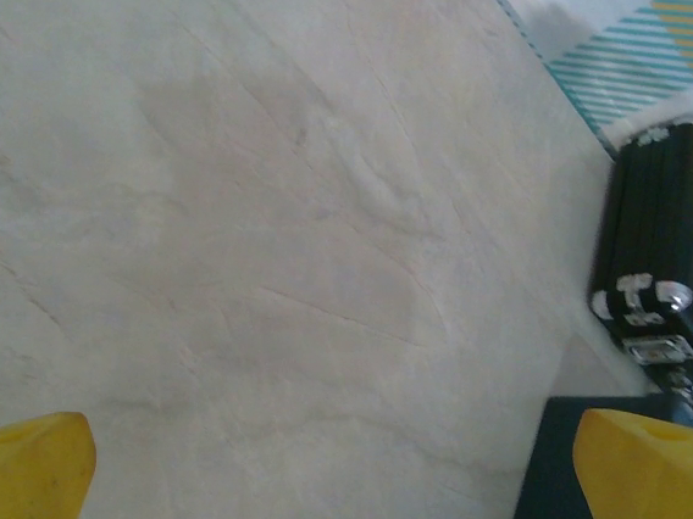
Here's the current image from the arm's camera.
hey which is further back, the spot at pixel (272, 296) or the spot at pixel (405, 126)
A: the spot at pixel (405, 126)
B: the spot at pixel (272, 296)
A
If you stretched a string from the spot at pixel (272, 296) straight to the spot at pixel (405, 126), how long would it be?
A: 14.4 cm
B: 8.0 cm
A
Is the spot at pixel (95, 15) more in the foreground than the spot at pixel (327, 116)?
A: Yes
B: No
A
